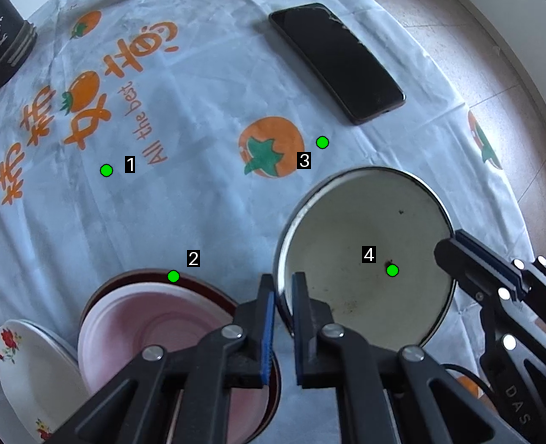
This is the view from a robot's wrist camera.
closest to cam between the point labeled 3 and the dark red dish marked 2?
the dark red dish marked 2
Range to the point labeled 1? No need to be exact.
189 millimetres
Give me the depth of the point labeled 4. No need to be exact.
147 millimetres
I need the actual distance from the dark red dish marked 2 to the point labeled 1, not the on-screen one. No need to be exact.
134 millimetres
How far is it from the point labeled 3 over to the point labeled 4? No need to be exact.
118 millimetres
